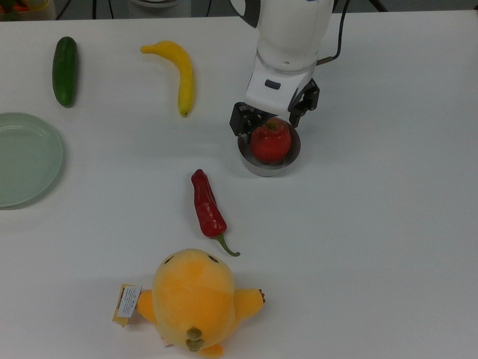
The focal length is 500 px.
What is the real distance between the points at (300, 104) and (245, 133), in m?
0.110
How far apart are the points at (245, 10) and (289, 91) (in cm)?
12.2
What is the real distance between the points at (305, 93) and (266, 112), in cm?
7.4
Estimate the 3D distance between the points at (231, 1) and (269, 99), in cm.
14.6
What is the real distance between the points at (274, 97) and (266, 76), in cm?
3.4
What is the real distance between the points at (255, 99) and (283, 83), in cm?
4.3
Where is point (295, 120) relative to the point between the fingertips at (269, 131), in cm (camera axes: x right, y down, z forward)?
4.3, -1.6, -1.7
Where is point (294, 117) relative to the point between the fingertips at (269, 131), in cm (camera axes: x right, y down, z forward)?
4.2, -2.1, -1.7
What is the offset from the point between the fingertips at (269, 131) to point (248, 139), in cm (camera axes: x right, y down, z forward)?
-4.1, 1.7, -2.6
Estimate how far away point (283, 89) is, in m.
0.685
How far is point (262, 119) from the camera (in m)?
0.814
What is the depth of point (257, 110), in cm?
79.6
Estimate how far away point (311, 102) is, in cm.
83.4
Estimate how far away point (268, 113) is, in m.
0.805
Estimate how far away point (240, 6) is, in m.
0.665
